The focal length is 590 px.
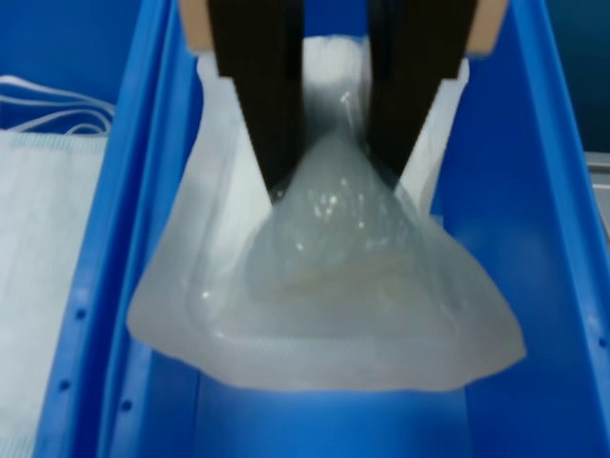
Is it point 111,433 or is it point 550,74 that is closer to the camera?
point 111,433

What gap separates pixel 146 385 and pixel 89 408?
0.052 ft

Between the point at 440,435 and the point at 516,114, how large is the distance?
0.458 feet

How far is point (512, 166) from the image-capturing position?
228mm

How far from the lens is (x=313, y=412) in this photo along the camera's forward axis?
0.860 feet

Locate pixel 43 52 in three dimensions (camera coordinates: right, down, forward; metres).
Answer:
(-0.128, -0.085, 0.288)

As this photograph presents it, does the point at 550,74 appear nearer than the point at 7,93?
Yes

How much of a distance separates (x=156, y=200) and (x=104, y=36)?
0.13 metres

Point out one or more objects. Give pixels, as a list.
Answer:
- small clear-plastic cotton packet (324, 286)

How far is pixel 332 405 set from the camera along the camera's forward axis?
26.5cm

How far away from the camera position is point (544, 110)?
21.2 centimetres

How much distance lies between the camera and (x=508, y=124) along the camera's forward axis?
0.767ft

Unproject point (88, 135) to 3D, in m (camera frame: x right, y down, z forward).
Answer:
(-0.120, -0.051, 0.325)

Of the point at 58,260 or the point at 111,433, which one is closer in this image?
the point at 111,433

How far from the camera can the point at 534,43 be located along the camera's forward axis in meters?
0.23

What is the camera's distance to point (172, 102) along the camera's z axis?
20.6 centimetres

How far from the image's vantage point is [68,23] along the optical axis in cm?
27.4

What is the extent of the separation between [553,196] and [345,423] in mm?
132
